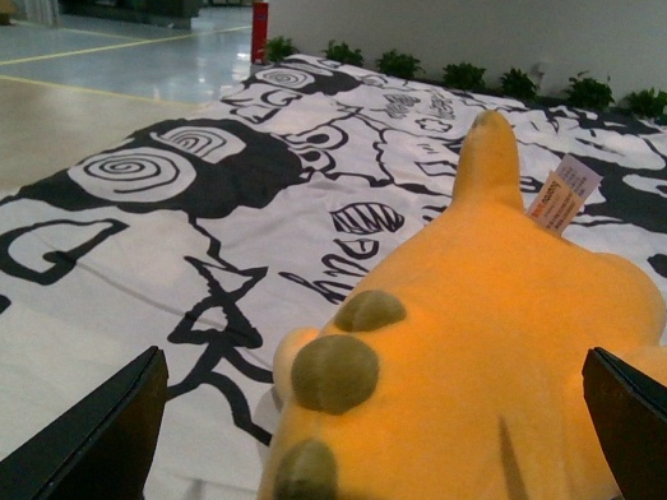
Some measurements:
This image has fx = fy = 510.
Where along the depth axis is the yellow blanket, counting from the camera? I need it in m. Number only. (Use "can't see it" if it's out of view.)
can't see it

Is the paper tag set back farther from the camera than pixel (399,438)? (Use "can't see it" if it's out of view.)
yep

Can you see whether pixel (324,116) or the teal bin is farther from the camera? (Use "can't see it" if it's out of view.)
can't see it

